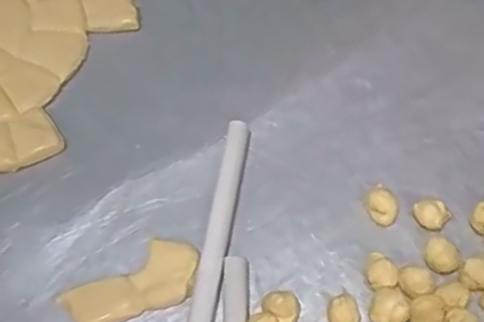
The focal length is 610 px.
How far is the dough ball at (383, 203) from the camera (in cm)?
52.9
